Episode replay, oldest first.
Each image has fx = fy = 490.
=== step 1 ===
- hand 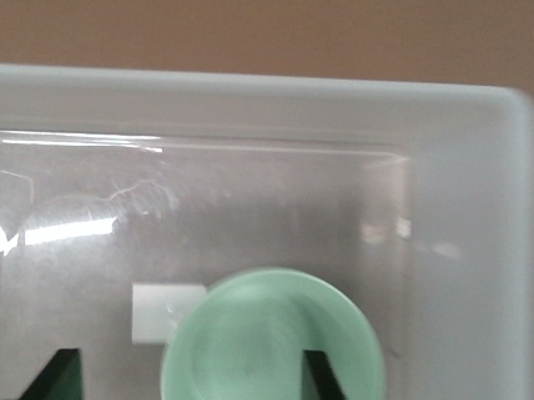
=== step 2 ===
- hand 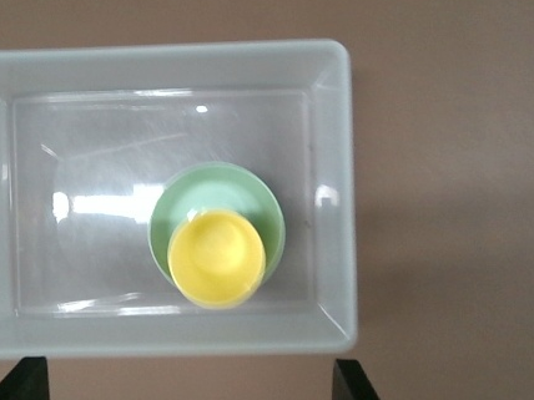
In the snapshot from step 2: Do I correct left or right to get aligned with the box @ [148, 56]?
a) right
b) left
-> b)
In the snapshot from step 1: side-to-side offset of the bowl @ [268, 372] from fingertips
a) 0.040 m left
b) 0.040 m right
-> b)
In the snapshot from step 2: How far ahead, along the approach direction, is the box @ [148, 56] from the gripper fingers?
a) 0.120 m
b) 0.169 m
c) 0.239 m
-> c)
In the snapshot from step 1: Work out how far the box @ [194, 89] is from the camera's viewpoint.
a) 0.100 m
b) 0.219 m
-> b)
